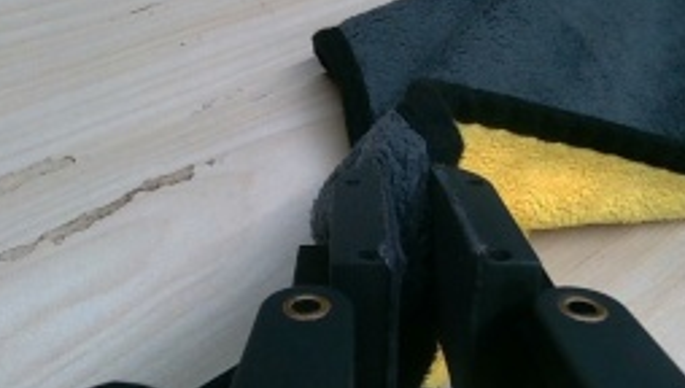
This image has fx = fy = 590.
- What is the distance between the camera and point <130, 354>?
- Around 15.6 cm
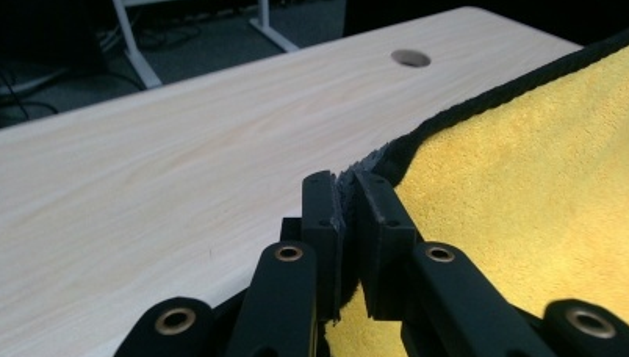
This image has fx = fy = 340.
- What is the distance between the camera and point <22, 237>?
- Around 21.2 cm
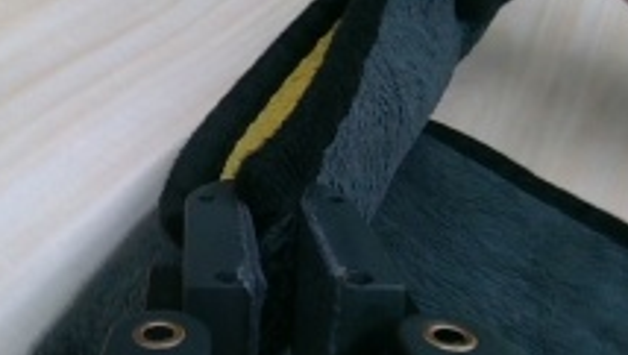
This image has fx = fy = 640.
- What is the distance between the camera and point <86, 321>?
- Around 16.5 cm
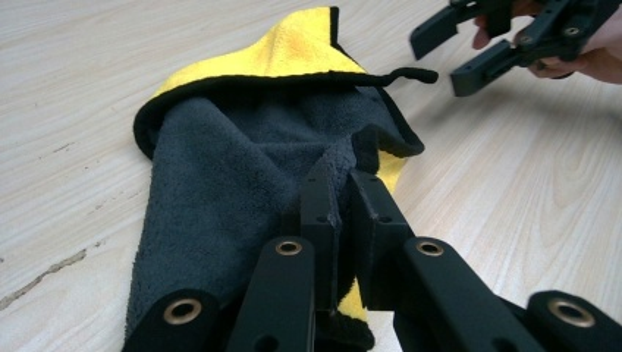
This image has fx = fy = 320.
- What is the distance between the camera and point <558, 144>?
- Around 28.2 cm
